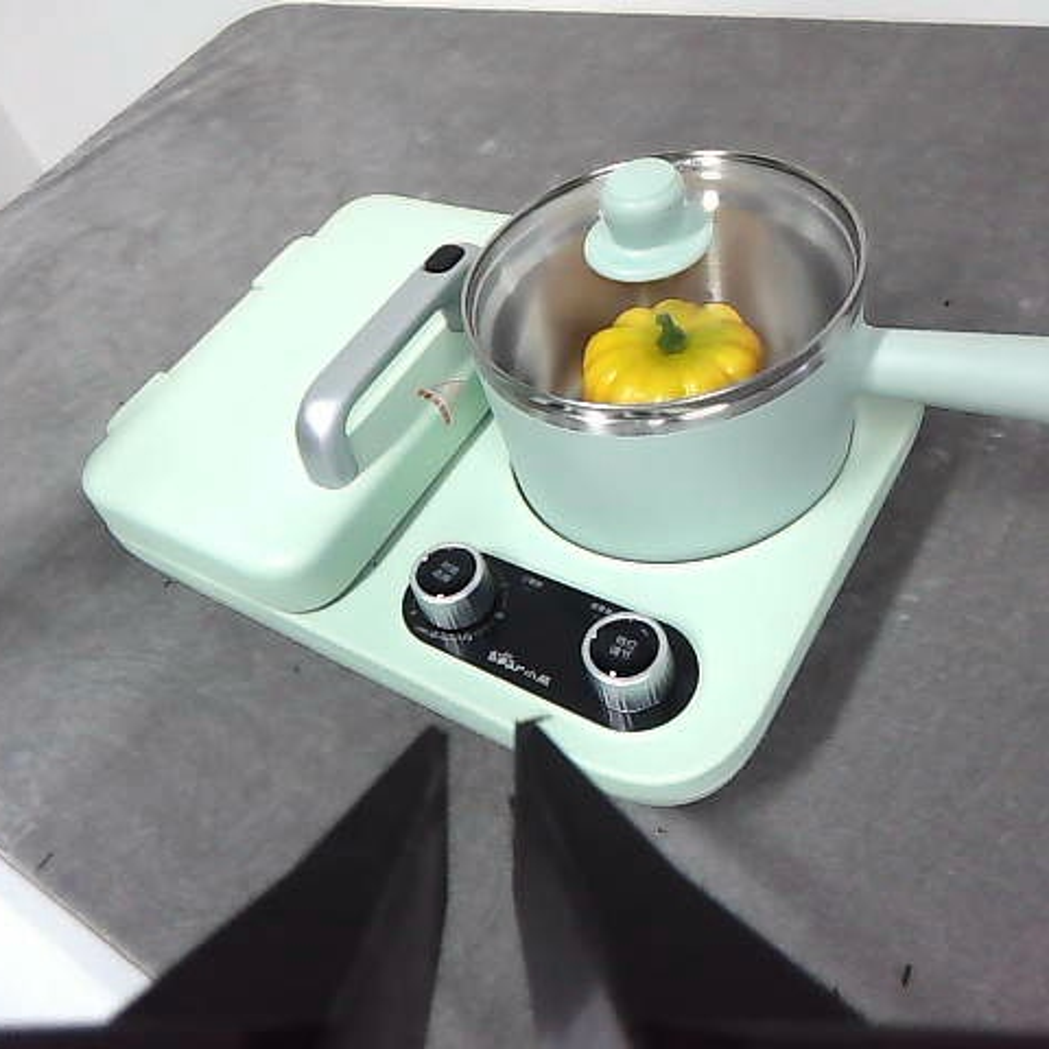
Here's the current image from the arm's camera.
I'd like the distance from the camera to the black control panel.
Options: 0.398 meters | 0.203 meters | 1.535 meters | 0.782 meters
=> 0.398 meters
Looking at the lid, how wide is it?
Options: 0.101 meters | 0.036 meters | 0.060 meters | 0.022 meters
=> 0.101 meters
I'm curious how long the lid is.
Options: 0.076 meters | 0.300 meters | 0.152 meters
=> 0.152 meters
